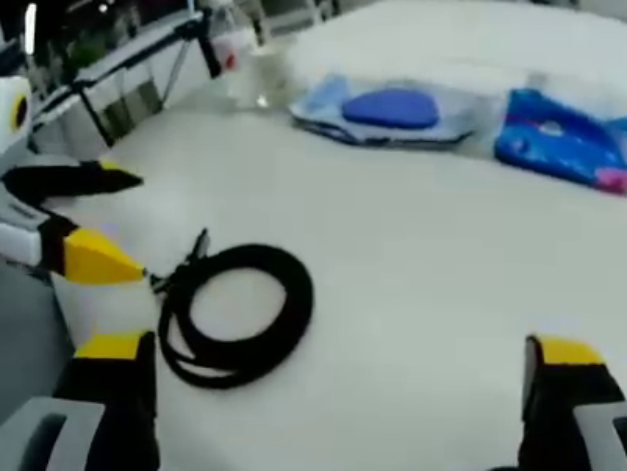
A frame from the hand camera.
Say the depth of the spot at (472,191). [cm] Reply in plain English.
That's 22.7 centimetres.
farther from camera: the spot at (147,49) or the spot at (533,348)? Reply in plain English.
I think the spot at (147,49).
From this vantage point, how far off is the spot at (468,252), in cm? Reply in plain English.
Around 19.4 centimetres.
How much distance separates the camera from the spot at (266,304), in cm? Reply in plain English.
The spot at (266,304) sits about 21.0 centimetres away.
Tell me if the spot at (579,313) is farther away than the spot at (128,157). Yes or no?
No
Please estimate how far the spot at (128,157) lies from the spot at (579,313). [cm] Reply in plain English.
57.3 centimetres
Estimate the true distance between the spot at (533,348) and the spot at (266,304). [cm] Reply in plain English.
About 16.0 centimetres apart.
